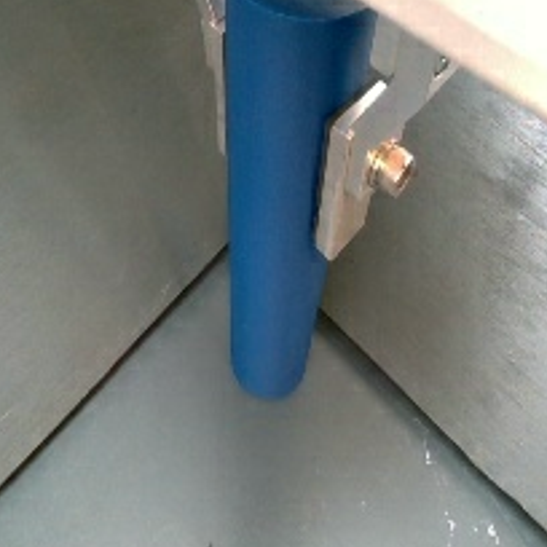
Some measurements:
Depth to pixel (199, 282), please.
Estimated at 0.240 metres.
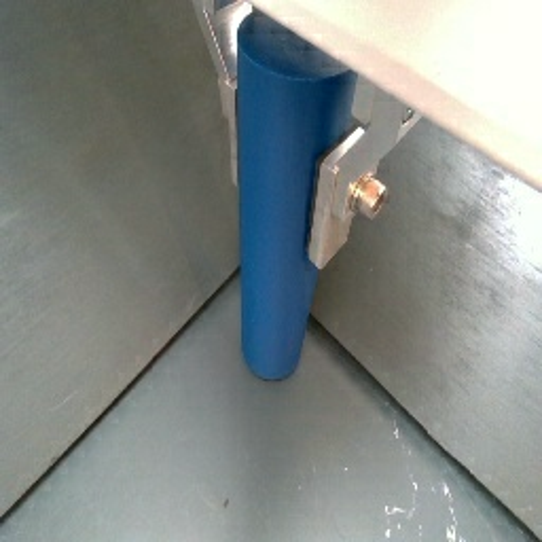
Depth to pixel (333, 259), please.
Estimated at 0.223 metres.
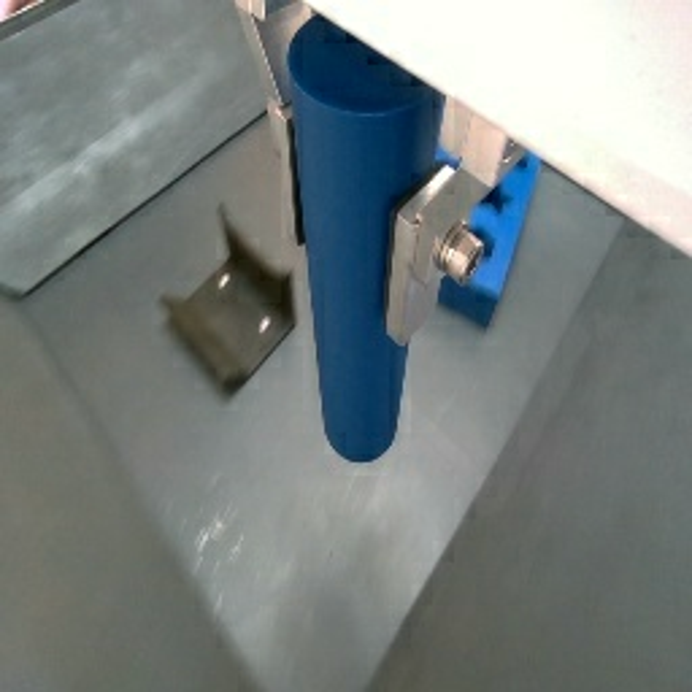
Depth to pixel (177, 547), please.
Estimated at 0.408 metres.
